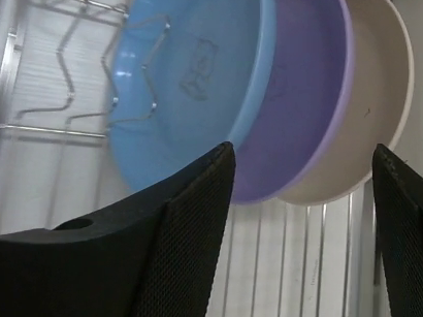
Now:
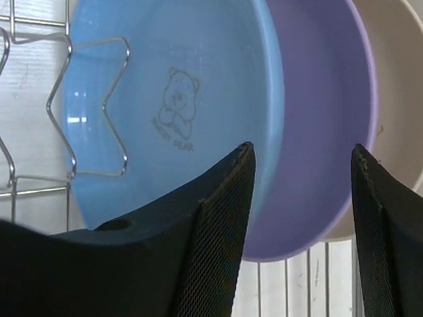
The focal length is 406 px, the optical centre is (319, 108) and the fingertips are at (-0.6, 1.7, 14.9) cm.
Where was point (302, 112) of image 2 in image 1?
[298, 84]
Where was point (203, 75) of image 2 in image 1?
[221, 45]
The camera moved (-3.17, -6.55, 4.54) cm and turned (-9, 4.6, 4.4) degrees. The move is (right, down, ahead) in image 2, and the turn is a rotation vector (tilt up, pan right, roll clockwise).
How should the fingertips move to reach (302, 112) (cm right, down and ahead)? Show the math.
In image 1: (298, 84)
Lens distortion: small
Without the rotation = (298, 84) rotated by (9, -4.6, -4.4) degrees = (260, 21)
Parallax in y = 21 − 112 = -91 px
Pixels from centre = 21 − 108 = -87 px
Depth = (focal length × move down − pixels from centre × move ahead) / parallax = (406 × (-6.55) − (-87) × 4.54) / (-91) = (-2659.3 − (-394.98)) / (-91) = -2264.32 / (-91) = 24.9 cm
Right of the camera = (x − centre x) × depth / focal length = (302 − 319) × 24.9 / 406 = -1.0 cm
Down from the camera = (y − centre y) × depth / focal length = (112 − 108) × 24.9 / 406 = 0.2 cm
Offset = (right, down, depth) − fingertips = (-1.0, 0.2, 24.9) − (-0.6, 1.7, 14.9) = (-0.4, -1.5, 10.0) cm
Between the fingers? no
